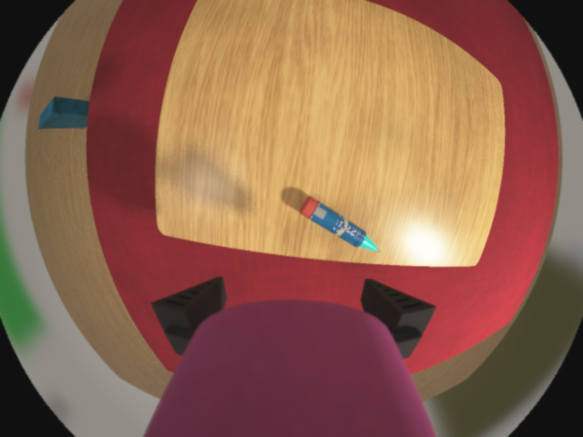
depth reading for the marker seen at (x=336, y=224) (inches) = 5.9
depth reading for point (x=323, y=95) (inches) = 5.4
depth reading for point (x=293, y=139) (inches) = 5.8
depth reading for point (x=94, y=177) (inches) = 6.1
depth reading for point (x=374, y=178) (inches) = 6.1
